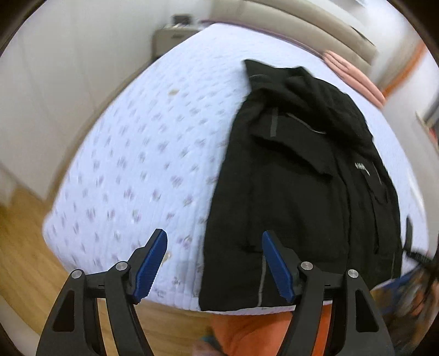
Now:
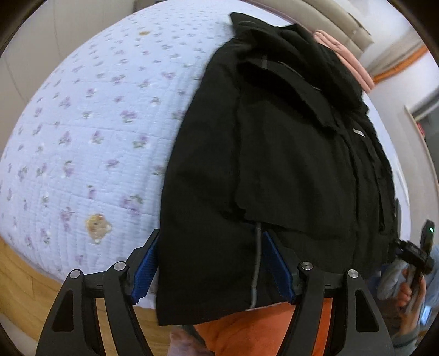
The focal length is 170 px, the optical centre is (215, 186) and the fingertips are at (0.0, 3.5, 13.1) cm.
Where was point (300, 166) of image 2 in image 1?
[294, 213]
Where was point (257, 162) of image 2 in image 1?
[263, 213]
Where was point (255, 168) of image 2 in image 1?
[262, 218]
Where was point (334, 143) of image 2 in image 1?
[330, 186]
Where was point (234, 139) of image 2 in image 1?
[249, 198]
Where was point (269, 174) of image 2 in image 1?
[271, 221]
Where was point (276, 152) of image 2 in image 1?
[277, 205]
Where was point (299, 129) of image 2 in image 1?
[297, 183]
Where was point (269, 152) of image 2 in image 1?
[272, 206]
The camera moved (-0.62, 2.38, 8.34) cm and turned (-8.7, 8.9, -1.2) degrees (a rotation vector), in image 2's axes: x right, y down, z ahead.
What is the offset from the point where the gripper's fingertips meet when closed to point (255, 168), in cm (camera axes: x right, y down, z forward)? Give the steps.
Same point in image 1: (262, 218)
Lens distortion: too large to triangulate
Depth by eye ~ 13.6 cm
Right of the camera = (x - centre x) * depth / focal length = (255 - 215) * 13.6 / 170 = 3.2 cm
Down from the camera = (y - centre y) * depth / focal length = (168 - 186) * 13.6 / 170 = -1.4 cm
Offset = (right, down, depth) - fingertips = (3.2, -1.4, 13.6) - (0.0, 3.5, 13.1) = (3.2, -4.9, 0.5) cm
Between the fingers? no
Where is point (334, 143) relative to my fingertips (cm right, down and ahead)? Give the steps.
Same point in image 1: (330, 186)
Lens distortion: too large to triangulate
Depth by eye ~ 18.7 cm
Right of the camera ~ 16.3 cm
Down from the camera ~ -5.9 cm
Offset = (right, down, depth) - fingertips = (16.3, -5.9, 18.7) - (0.0, 3.5, 13.1) = (16.3, -9.4, 5.6) cm
Between the fingers? no
